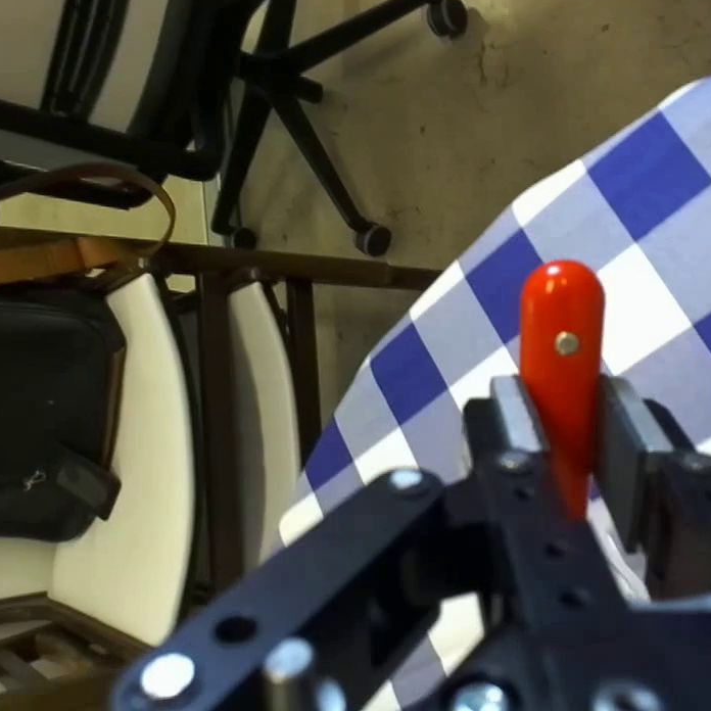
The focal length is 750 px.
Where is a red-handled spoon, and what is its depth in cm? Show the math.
Pixel: (563, 327)
Opposite edges: (525, 386), (598, 390)
Apparent size = sqrt((598 - 525)^2 + (390 - 386)^2) = 73 px
Actual size: about 1.6 cm
Distance from the camera = focal length * actual size / apparent size = 750 * 1.6 / 73 = 16.4 cm
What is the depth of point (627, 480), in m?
0.146
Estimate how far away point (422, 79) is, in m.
1.409
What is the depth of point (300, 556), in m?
0.101
